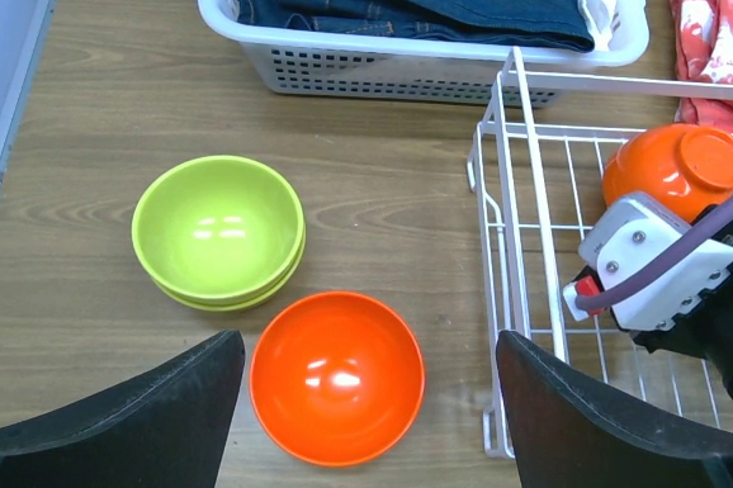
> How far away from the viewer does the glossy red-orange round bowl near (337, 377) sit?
34.9 cm
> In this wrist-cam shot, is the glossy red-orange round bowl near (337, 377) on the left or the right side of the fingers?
left
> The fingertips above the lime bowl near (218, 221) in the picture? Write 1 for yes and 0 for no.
0
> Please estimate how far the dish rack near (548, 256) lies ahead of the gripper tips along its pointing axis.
10.0 cm
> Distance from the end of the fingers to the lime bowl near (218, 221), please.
25.6 cm
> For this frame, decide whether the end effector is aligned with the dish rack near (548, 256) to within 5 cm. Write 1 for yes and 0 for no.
0
